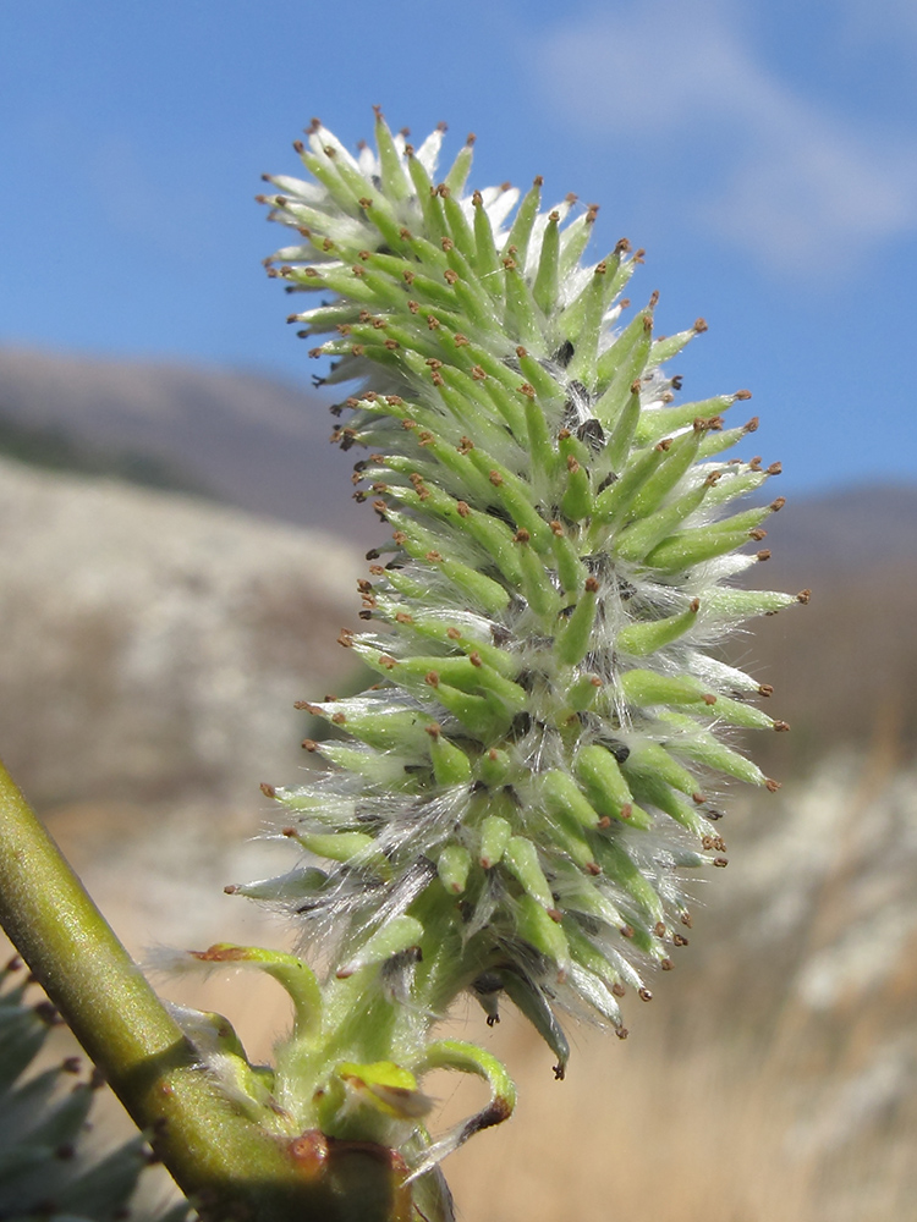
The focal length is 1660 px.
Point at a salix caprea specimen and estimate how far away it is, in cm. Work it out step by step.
Location: (498, 636)
Opposite edges: (468, 1134), (512, 188)
Size in pixels = √((512 − 468)² + (1134 − 188)²) = 947 px
Real size ≈ 4.0 cm
Distance = focal length × real size / size in pixels = 1660 × 4.0 / 947 = 7.0 cm
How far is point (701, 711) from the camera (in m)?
0.070
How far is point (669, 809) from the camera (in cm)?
6.9
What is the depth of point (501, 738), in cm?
6.9
